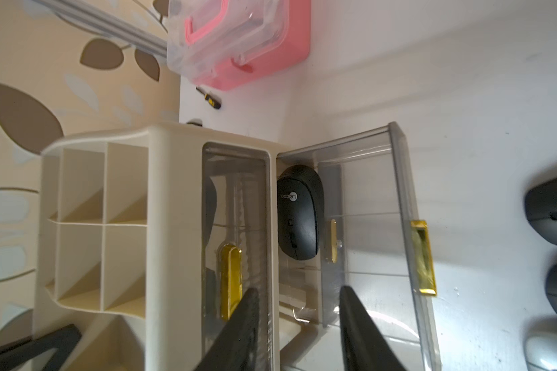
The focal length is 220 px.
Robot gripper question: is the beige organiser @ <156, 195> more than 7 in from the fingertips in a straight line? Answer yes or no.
no
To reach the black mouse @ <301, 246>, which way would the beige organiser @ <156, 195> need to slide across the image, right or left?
right
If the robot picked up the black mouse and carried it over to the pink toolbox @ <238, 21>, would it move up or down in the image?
up
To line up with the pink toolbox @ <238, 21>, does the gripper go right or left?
left
